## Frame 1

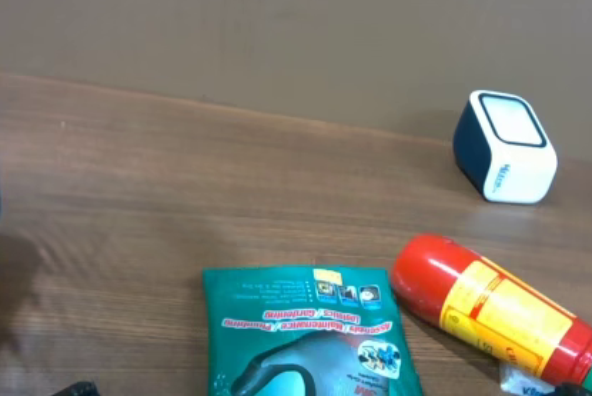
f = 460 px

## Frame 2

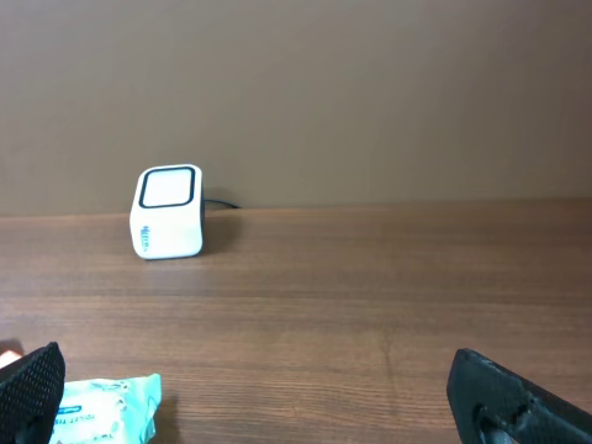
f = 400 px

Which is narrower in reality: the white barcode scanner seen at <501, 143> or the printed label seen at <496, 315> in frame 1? printed label
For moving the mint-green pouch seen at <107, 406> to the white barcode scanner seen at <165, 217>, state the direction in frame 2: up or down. up
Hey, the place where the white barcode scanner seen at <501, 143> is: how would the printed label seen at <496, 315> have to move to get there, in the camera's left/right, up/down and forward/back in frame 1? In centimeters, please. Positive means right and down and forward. [8.1, -15.6, 21.3]
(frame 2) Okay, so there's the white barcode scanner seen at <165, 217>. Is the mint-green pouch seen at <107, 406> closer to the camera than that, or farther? closer
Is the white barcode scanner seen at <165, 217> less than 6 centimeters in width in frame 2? nope
